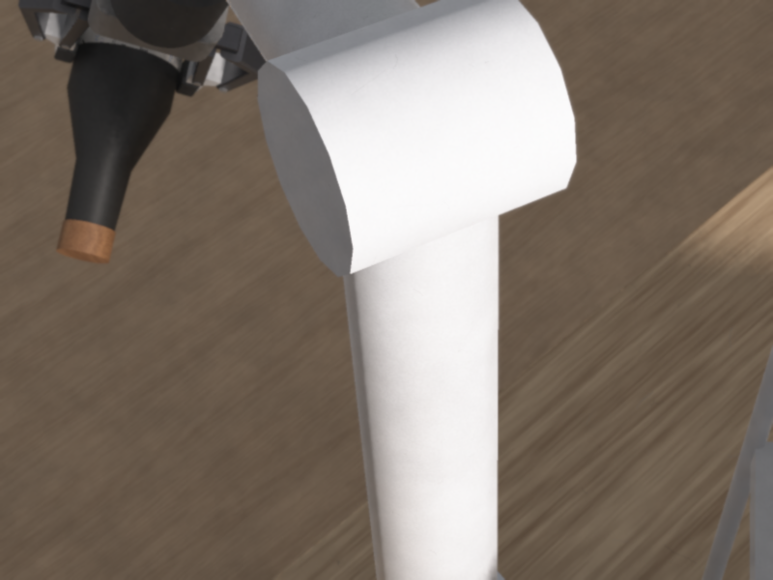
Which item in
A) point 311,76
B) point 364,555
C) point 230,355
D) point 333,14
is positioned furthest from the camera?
point 230,355

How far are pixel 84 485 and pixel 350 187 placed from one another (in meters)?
1.343

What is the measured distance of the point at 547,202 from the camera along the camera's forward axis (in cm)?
192.2

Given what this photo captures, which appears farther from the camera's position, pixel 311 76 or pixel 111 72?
pixel 111 72

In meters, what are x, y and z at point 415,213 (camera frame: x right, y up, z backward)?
(0.008, 0.021, -0.401)

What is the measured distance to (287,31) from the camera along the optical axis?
1.483 ft

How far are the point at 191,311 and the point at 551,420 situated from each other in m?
1.030

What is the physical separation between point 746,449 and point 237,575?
1.007 meters

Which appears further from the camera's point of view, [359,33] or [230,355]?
[230,355]

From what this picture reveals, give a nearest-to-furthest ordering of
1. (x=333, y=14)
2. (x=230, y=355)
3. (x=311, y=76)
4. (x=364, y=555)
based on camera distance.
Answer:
(x=311, y=76) → (x=333, y=14) → (x=364, y=555) → (x=230, y=355)

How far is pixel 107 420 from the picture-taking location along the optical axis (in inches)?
67.70

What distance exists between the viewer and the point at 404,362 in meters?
0.467

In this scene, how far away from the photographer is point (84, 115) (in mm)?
812

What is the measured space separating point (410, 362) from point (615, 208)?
148.2 centimetres

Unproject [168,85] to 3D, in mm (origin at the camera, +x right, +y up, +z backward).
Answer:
(-123, 116, -826)

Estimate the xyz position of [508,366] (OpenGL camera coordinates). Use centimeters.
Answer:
(14.7, -9.2, -175.5)

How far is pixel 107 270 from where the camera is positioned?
6.123 ft

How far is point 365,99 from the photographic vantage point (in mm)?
391

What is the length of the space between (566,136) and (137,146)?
0.455m

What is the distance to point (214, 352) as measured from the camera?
178.0 cm

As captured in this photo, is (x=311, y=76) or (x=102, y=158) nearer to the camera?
(x=311, y=76)

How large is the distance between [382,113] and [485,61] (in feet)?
0.110

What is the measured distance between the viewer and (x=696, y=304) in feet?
2.952
